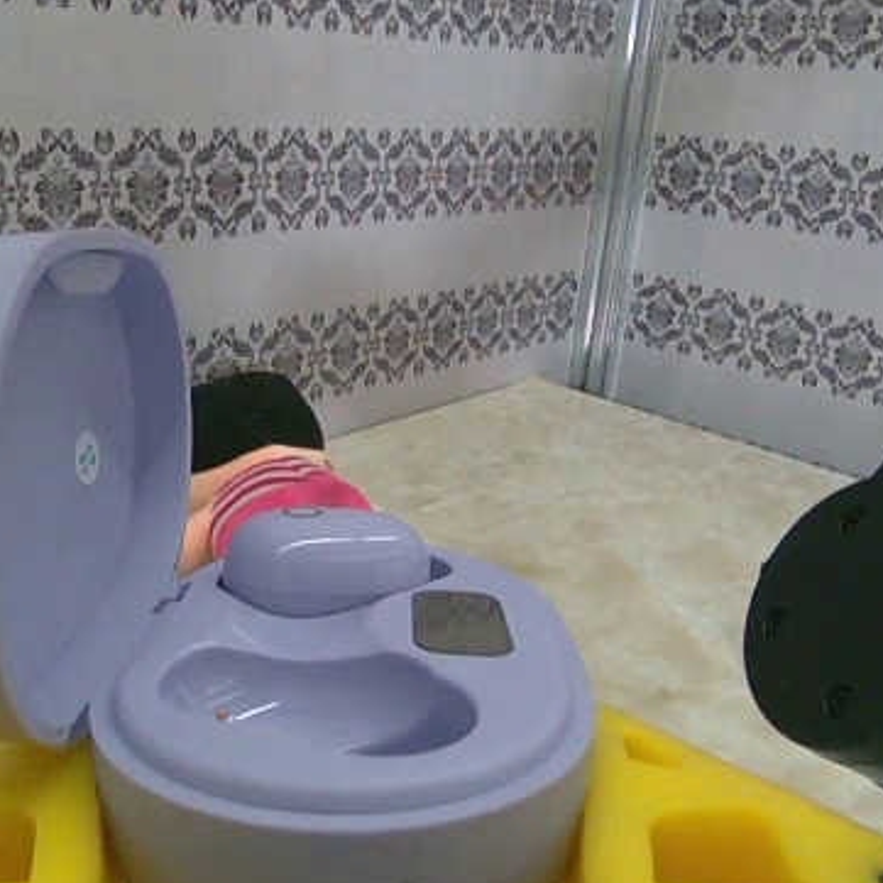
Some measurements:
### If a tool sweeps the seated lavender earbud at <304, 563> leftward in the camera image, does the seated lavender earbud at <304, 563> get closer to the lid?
Yes.

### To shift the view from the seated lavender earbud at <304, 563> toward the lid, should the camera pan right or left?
Left.

